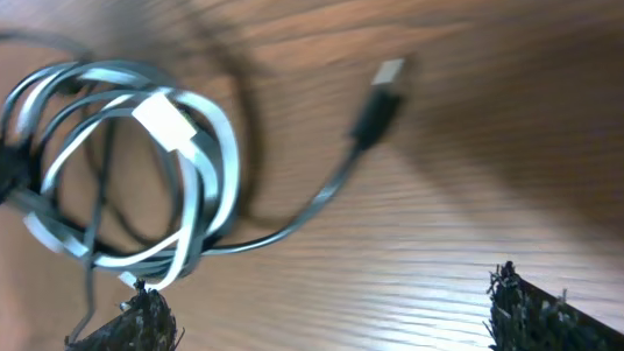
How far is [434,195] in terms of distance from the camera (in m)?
0.16

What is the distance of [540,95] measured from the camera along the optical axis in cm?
14.0

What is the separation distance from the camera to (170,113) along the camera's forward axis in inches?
7.31

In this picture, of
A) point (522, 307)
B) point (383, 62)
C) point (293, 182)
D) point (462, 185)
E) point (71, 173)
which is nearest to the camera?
point (522, 307)

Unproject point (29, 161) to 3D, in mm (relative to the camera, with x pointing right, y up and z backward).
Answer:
(-152, 7, -206)

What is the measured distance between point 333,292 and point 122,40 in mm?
264

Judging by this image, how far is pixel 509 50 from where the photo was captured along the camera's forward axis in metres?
0.15

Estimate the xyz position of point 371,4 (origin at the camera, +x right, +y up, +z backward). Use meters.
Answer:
(0.029, 0.083, -0.182)

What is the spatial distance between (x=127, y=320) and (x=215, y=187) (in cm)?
11.8

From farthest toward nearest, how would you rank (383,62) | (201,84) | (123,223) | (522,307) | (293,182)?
(123,223) > (201,84) > (293,182) > (383,62) > (522,307)

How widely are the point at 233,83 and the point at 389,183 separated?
0.394 feet

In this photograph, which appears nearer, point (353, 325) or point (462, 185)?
point (462, 185)

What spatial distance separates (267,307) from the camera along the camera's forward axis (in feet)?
0.69

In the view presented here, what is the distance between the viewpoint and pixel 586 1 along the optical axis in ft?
0.44

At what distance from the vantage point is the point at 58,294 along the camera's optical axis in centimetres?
35.8

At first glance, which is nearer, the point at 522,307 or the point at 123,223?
the point at 522,307

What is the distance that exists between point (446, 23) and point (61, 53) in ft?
1.22

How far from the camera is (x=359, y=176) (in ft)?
0.60

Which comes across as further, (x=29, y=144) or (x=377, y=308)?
(x=29, y=144)

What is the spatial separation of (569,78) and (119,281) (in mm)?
319

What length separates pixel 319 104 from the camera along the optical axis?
197 millimetres

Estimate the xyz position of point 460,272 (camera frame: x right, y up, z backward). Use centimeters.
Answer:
(6.1, -4.0, -15.4)

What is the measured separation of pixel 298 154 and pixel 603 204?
0.440ft
